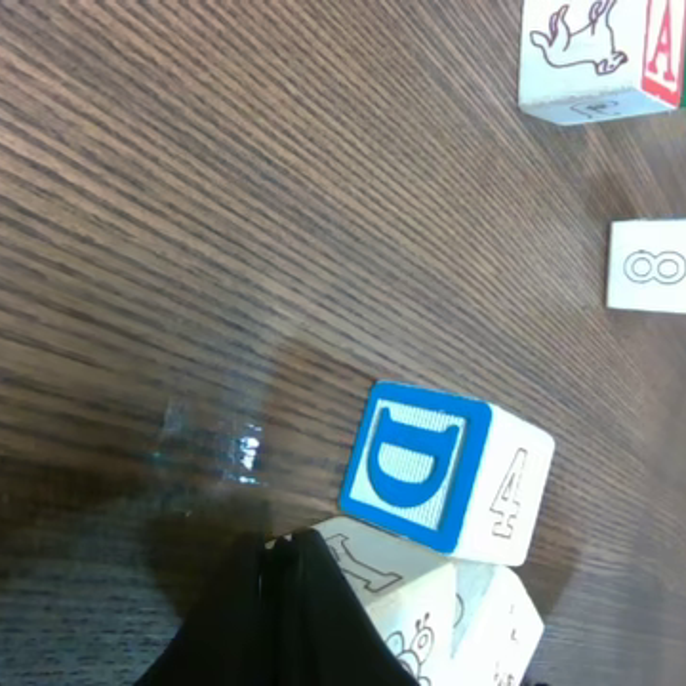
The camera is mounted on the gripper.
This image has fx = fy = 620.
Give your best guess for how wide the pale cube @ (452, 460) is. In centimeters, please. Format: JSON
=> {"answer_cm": 3.9}
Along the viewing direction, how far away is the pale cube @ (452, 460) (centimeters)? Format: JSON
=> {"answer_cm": 11.7}
